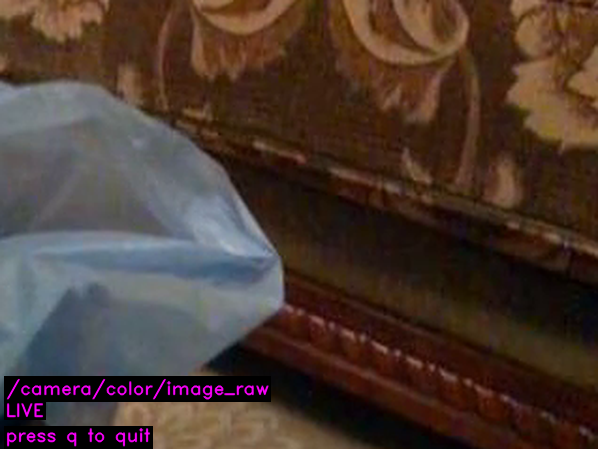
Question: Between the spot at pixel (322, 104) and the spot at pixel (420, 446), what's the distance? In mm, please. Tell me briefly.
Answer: About 411 millimeters apart.

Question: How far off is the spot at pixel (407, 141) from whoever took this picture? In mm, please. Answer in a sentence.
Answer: The spot at pixel (407, 141) sits about 599 millimeters away.

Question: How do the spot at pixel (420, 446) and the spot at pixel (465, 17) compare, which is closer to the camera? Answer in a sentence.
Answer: The spot at pixel (465, 17) is closer to the camera.

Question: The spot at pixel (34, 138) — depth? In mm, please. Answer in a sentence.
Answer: The camera is 252 millimeters from the spot at pixel (34, 138).

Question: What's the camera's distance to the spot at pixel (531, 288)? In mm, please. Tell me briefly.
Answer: Approximately 668 millimeters.

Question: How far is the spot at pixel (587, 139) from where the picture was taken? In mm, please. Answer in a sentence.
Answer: It's 564 millimeters away.

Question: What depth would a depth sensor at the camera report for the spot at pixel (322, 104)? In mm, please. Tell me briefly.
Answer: Looks like 618 millimeters.

